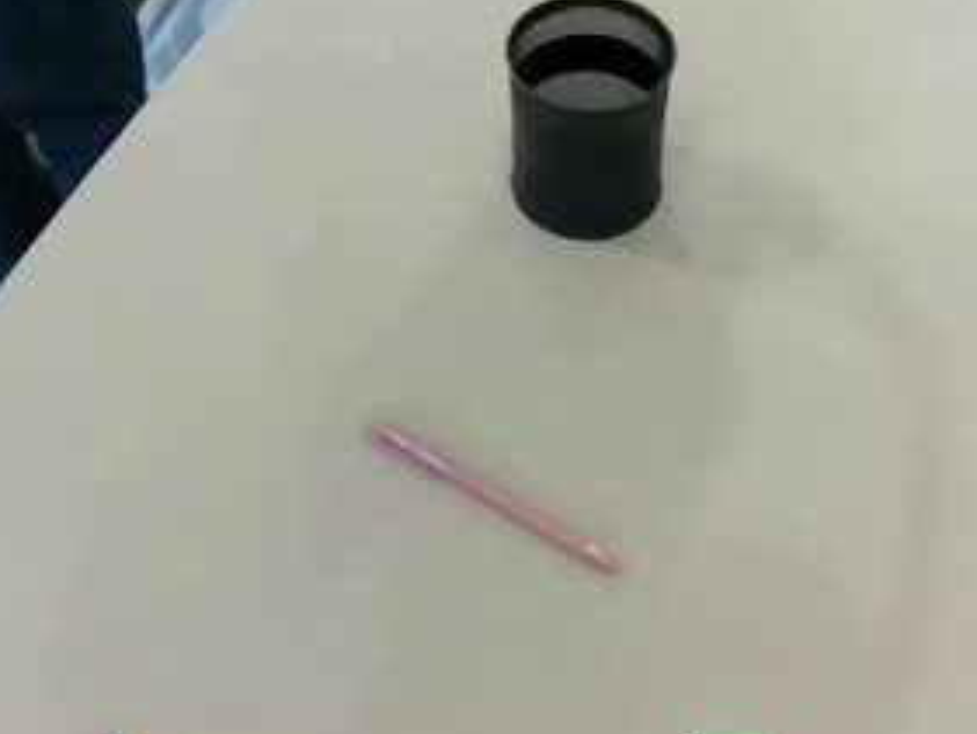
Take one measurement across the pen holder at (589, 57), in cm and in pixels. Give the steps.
Real size ≈ 7.3 cm
Opposite edges: (512, 116), (662, 116)
Apparent size = 662 − 512 = 150 px
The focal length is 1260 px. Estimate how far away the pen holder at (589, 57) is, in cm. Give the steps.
Depth = focal length × real size ÷ apparent size = 1260 × 7.3 ÷ 150 = 61.3 cm
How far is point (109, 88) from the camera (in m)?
1.43
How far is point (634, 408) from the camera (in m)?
0.60
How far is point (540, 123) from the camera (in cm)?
59.0
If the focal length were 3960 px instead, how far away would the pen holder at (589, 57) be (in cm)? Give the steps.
Depth = focal length × real size ÷ apparent size = 3960 × 7.3 ÷ 150 = 192.7 cm
